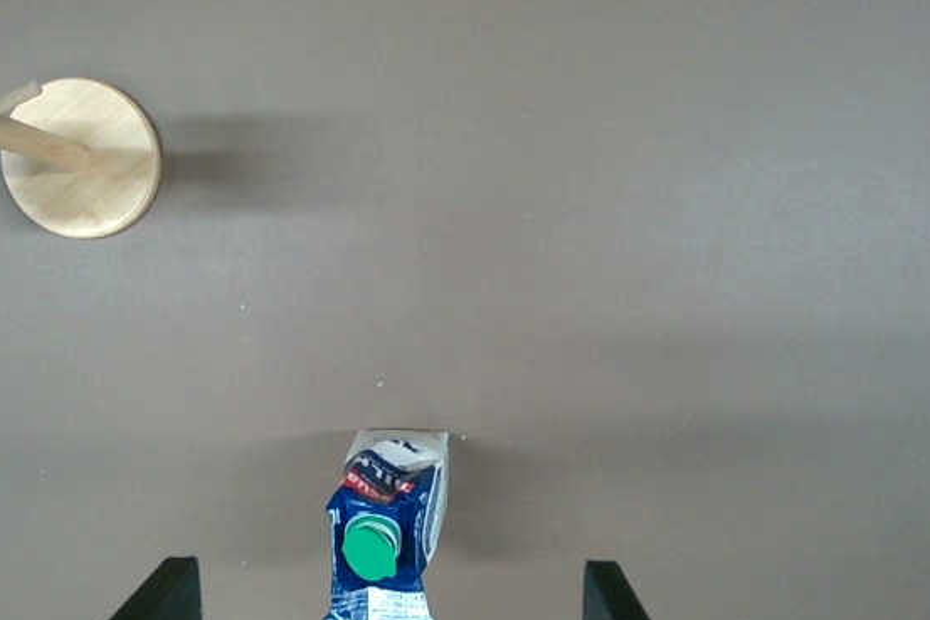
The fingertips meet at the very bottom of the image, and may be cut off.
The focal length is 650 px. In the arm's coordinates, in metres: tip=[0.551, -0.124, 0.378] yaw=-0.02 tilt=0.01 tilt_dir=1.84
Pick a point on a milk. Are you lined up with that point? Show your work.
Milk: pixel (380, 535)
Going straight down, the gripper lands at: (423, 393)
Gap right in the picture: about -0.020 m
Gap up in the picture: about -0.051 m
Picture right, in the arm's axes = (cos(yaw), sin(yaw)) = (cos(-0.02), sin(-0.02)) = (1.000, -0.020)
Picture up, in the arm's axes = (-sin(yaw), cos(yaw)) = (0.020, 1.000)
Move = gap right * picture right + gap up * picture up = -0.020 * (1.000, -0.020) + (-0.051) * (0.020, 1.000) = (-0.021, -0.051) m
Target = tip + move = (0.551, -0.124) + (-0.021, -0.051) = (0.530, -0.175) m
Distance to move = sqrt((-0.021)^2 + (-0.051)^2) = 0.055 m
Lined up (within 0.02 m)? 0.055 >= 0.02, so no
